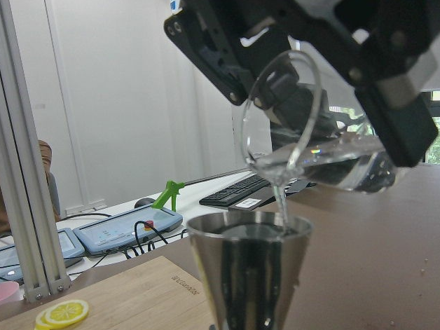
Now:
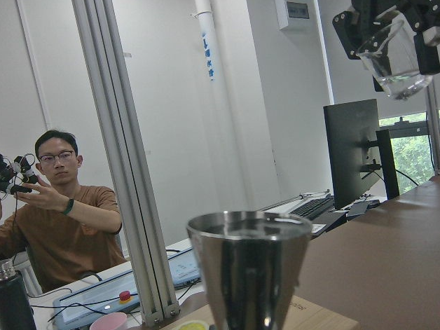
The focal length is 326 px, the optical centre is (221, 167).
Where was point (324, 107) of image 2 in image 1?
hidden
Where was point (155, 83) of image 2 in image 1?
[113, 33]
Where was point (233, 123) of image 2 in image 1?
[195, 86]
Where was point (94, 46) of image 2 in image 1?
out of view
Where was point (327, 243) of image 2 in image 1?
hidden
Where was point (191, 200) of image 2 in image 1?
[146, 162]
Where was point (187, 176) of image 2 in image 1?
[143, 137]
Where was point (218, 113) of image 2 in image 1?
[180, 74]
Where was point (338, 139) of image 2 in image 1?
hidden
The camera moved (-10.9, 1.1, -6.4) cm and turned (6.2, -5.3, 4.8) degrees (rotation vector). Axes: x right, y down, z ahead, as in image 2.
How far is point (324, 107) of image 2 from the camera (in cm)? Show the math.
Same point in image 1: hidden, so can't triangulate
Depth by eye ≈ 95.6 cm
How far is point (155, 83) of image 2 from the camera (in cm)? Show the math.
Same point in image 1: (113, 33)
Lens distortion: small
Without the rotation = (113, 33) rotated by (-6.2, 5.3, -4.8) degrees = (140, 83)
Disparity in x = 140 − 155 = -15 px
Pixels from centre = 140 − 221 = -81 px
Depth = (focal length × move right − pixels from centre × move ahead) / disparity = (326 × (-10.9) − (-81) × (-6.4)) / (-15) = (-3553.4 − 518.4) / (-15) = -4071.8 / (-15) = 271.5 cm
